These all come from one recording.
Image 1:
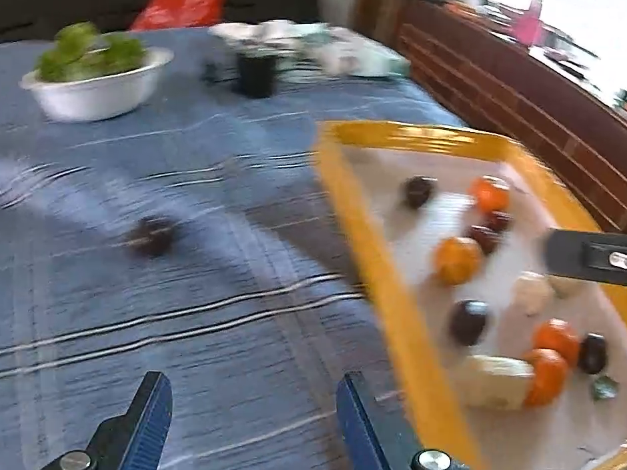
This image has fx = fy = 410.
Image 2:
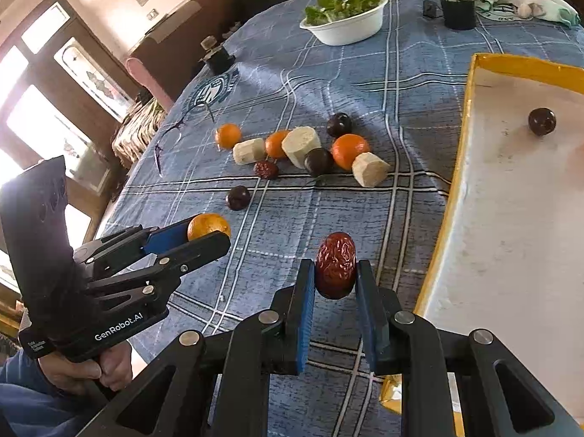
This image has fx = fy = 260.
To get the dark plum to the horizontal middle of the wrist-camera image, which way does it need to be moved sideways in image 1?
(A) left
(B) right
B
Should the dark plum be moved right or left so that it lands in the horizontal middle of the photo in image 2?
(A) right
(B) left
B
